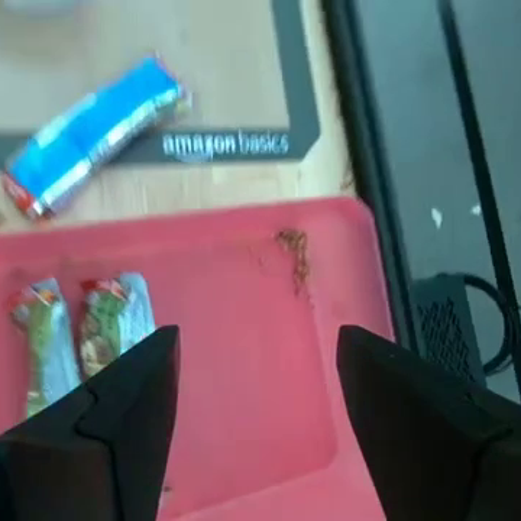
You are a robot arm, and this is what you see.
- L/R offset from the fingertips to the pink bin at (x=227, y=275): Left 0.002 meters
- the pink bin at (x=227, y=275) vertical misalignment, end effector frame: Down 0.061 meters
